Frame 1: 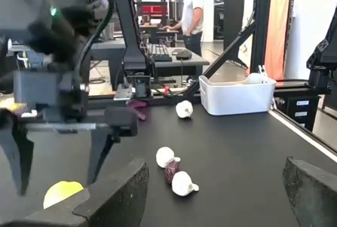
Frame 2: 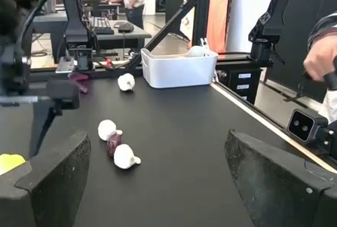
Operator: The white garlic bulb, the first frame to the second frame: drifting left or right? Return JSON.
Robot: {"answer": "left"}
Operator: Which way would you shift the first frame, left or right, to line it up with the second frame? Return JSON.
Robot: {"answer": "left"}
